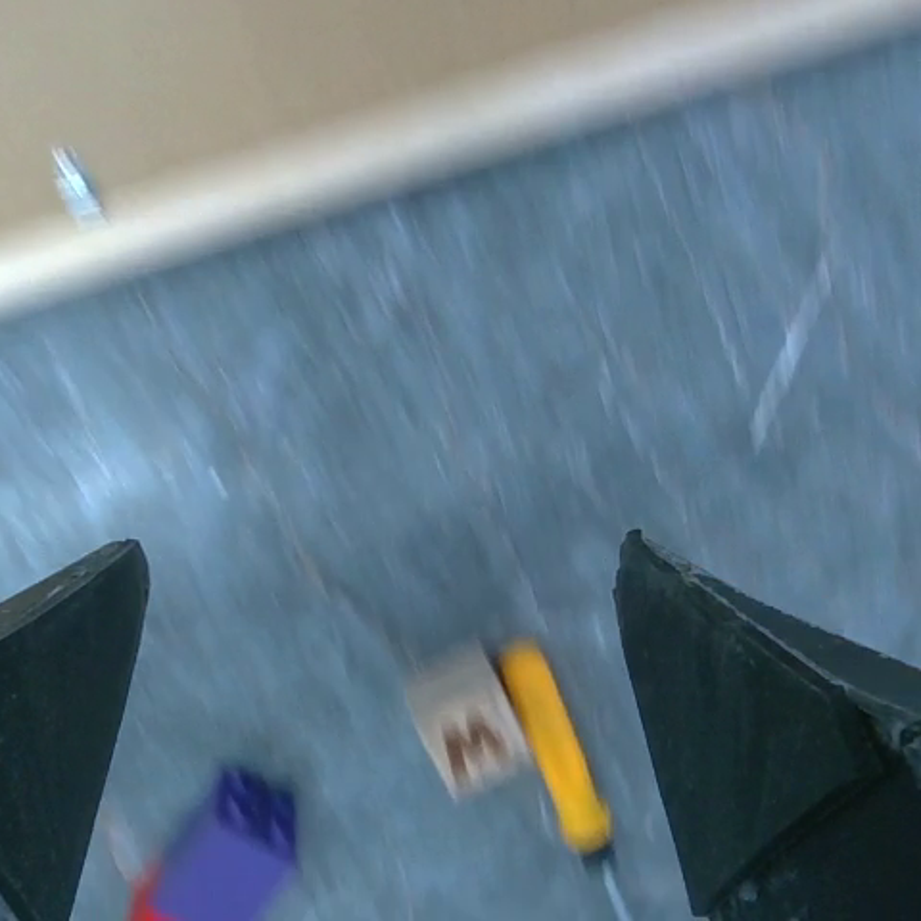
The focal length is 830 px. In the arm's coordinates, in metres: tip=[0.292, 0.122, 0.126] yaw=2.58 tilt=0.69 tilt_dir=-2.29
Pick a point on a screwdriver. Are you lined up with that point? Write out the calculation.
Screwdriver: at (524, 666)
Going straight down, the gripper lands at: (335, 441)
Gap right in the image: about 0.063 m
Gap up in the image: about -0.079 m
Image right, in the arm's axes = (cos(yaw), sin(yaw)) = (cos(2.58), sin(2.58)) = (-0.846, 0.533)
Image up, in the arm's axes = (-sin(yaw), cos(yaw)) = (-0.533, -0.846)
Move = gap right * image right + gap up * image up = 0.063 * (-0.846, 0.533) + (-0.079) * (-0.533, -0.846) = (-0.011, 0.100) m
Target = tip + move = (0.292, 0.122) + (-0.011, 0.100) = (0.281, 0.222) m
Distance to move = sqrt((-0.011)^2 + 0.100^2) = 0.101 m
Lined up (within 0.02 m)? 0.101 >= 0.02, so no
